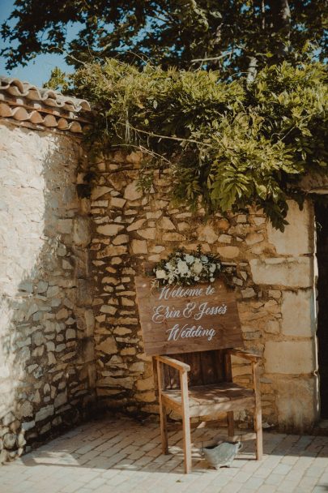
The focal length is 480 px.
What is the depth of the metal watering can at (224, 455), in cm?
392.0
